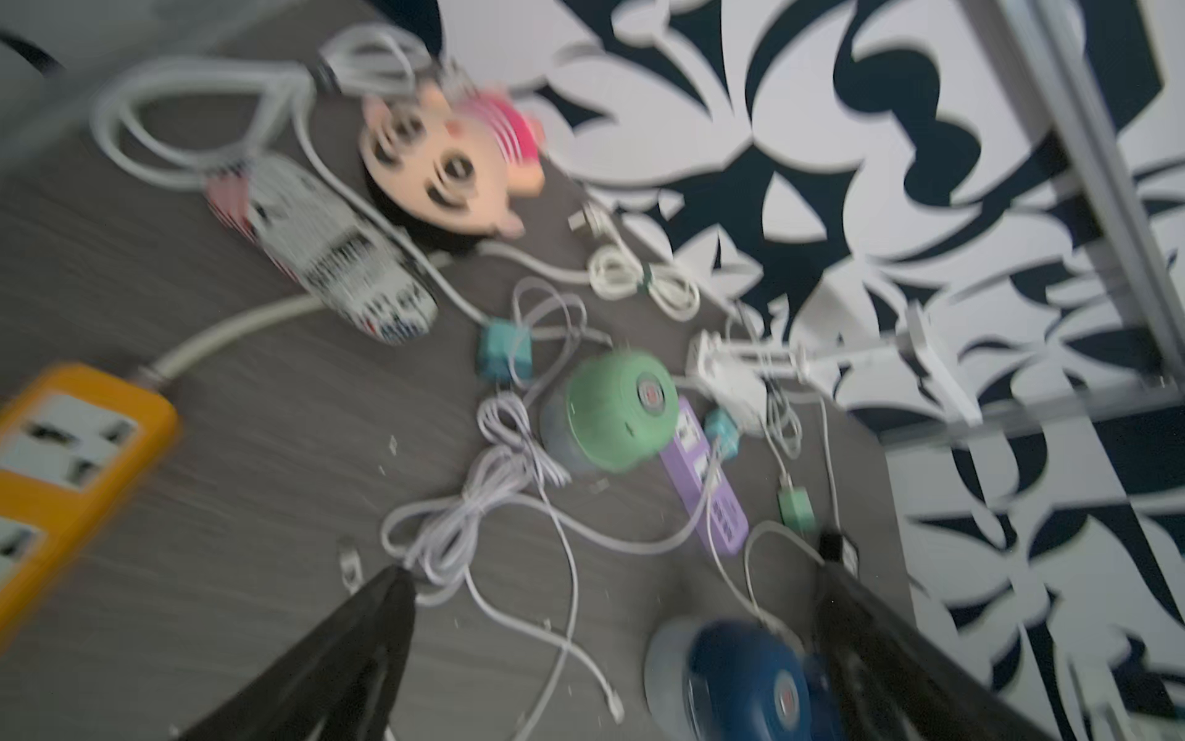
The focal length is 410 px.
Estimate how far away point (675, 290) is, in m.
0.56
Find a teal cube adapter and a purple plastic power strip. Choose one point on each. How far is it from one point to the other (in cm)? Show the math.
Teal cube adapter: pixel (503, 333), depth: about 36.3 cm
Purple plastic power strip: pixel (685, 456), depth: about 44.3 cm
Offset across the image: about 21.2 cm
Depth offset = 44.3 - 36.3 = 8.0 cm
Straight-line distance = sqrt(offset across the image^2 + depth offset^2) = sqrt(21.2^2 + 8.0^2) = 22.7 cm
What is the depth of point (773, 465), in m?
0.60
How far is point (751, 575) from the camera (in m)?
0.49
